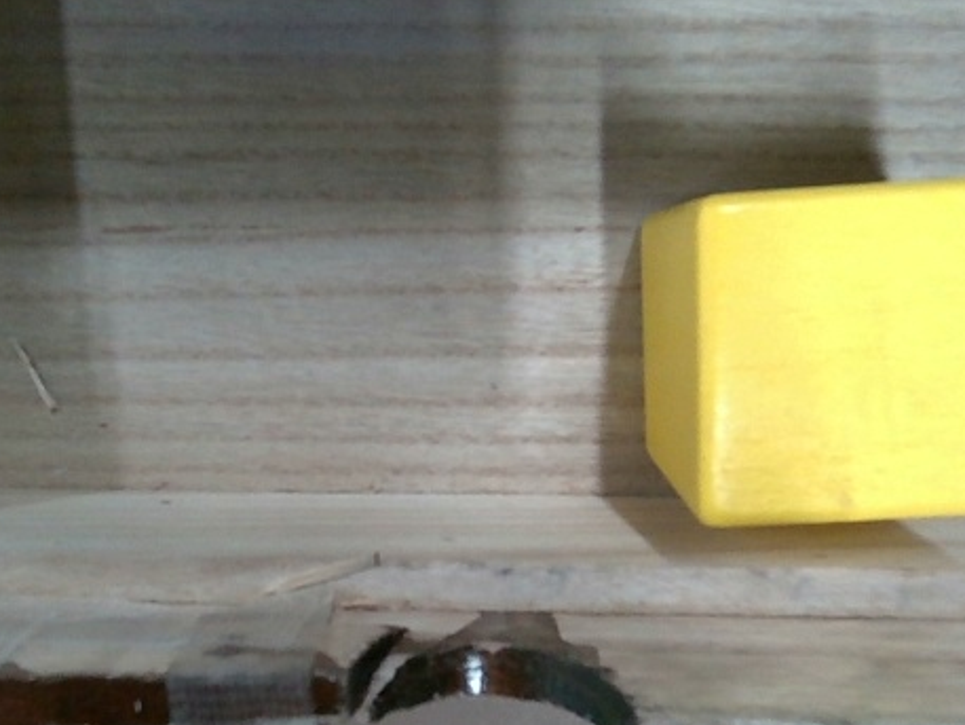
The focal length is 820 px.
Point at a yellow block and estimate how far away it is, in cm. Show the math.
Pixel: (849, 335)
Edges: (847, 186), (859, 518)
Span in the image = √((859 − 847)² + (518 − 186)²) = 332 px
Physical span ≈ 4.8 cm
Depth = focal length × physical span ÷ span in the image = 820 × 4.8 ÷ 332 = 11.9 cm
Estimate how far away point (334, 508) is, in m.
0.170
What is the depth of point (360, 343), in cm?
17.1
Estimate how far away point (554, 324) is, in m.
0.167
